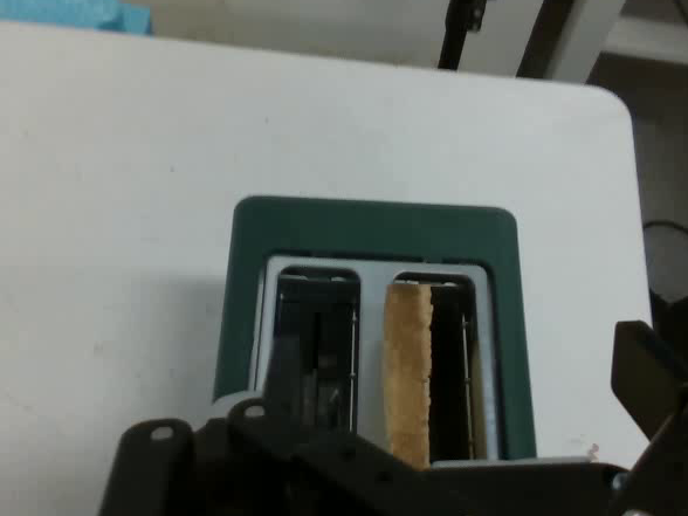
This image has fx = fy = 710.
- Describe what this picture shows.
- A dark gripper is over a green toaster with a slice of bread at one of its slots, on a white table.
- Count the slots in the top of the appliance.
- Two slots.
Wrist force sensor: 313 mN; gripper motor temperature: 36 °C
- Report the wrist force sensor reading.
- The wrist force sensor reads 313 mN.
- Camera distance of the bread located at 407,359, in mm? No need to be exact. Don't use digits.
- Two hundred twenty-six millimetres.
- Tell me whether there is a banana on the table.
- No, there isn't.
